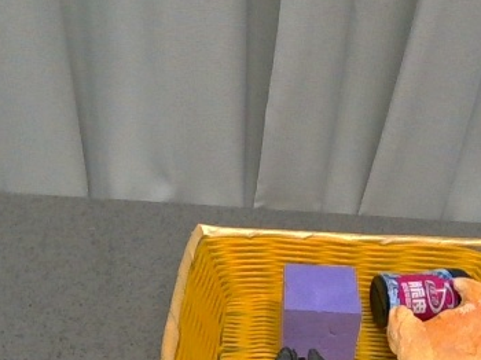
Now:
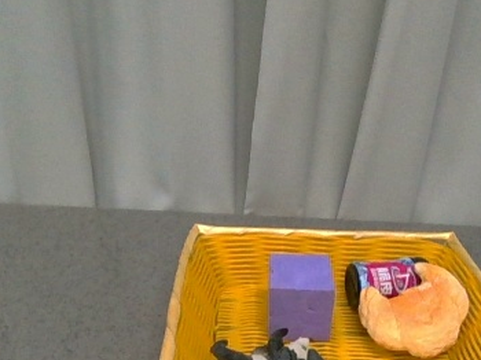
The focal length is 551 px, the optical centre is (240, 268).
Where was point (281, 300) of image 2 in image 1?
[297, 322]
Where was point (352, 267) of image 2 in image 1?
[379, 279]
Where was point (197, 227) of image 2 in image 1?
[200, 228]
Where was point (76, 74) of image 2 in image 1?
[64, 47]
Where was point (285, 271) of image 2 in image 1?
[302, 287]
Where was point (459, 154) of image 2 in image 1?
out of view
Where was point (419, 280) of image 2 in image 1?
[459, 299]
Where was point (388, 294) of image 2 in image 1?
[421, 314]
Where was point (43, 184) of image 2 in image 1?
[29, 171]
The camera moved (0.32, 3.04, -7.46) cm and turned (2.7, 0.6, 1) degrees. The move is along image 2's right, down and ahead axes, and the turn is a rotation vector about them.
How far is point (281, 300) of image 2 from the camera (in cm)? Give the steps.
Match in image 1: (297, 322)
Lens distortion: small
With the camera's turn undone = (297, 322) rotated by (-2.7, -0.6, -1) degrees = (293, 347)
Parallax in y = 347 - 300 = 47 px
Pixels from centre = 347 - 268 = 79 px
Depth = (focal length · move down - pixels from centre · move ahead) / parallax = (551 · 3.04 - 79 · (-7.46)) / 47 = (1675.04 - (-589.34)) / 47 = 2264.38 / 47 = 48.2 cm
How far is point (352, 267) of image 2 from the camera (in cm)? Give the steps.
Match in image 1: (379, 279)
Lens distortion: small
With the camera's turn undone = (379, 279) rotated by (-2.7, -0.6, -1) degrees = (374, 303)
Parallax in y = 303 - 267 = 36 px
Pixels from centre = 303 - 268 = 35 px
Depth = (focal length · move down - pixels from centre · move ahead) / parallax = (551 · 3.04 - 35 · (-7.46)) / 36 = (1675.04 - (-261.1)) / 36 = 1936.14 / 36 = 53.8 cm
